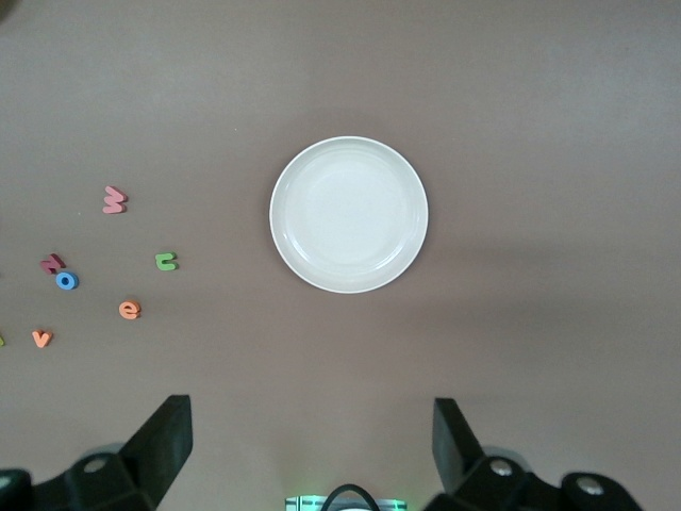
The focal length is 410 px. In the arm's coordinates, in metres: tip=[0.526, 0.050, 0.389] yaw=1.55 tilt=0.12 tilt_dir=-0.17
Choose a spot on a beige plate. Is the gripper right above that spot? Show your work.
Beige plate: at (349, 214)
Spot straight below the gripper: (337, 233)
Gap right in the image ~ 0.015 m
Gap up in the image ~ 0.024 m
Image right, in the arm's axes = (cos(yaw), sin(yaw)) = (cos(1.55), sin(1.55)) = (0.021, 1.000)
Image up, in the arm's axes = (-sin(yaw), cos(yaw)) = (-1.000, 0.021)
Move = gap right * image right + gap up * image up = 0.015 * (0.021, 1.000) + 0.024 * (-1.000, 0.021) = (-0.024, 0.016) m
Goal = tip + move = (0.526, 0.050) + (-0.024, 0.016) = (0.502, 0.066) m
Distance to move = sqrt((-0.024)**2 + 0.016**2) = 0.029 m
Lined up (within 0.02 m)? 0.029 >= 0.02, so no
